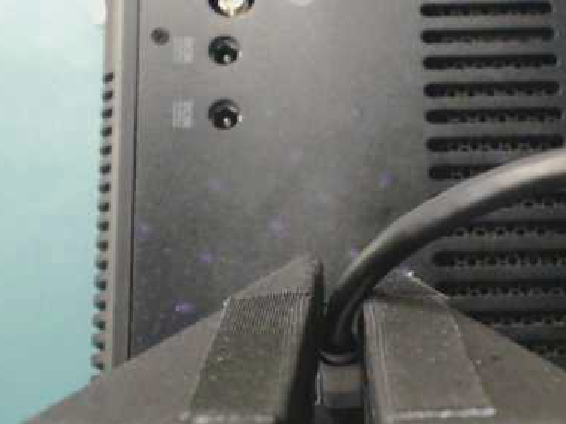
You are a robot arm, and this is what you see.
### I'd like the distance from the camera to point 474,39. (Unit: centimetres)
About 21.0 cm

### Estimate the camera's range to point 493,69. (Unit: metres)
About 0.207 m

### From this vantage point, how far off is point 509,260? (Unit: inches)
About 7.8 in

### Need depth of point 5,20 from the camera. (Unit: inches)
About 16.8 in

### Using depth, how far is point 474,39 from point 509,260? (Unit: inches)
About 1.9 in

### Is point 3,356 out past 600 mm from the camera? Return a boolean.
False

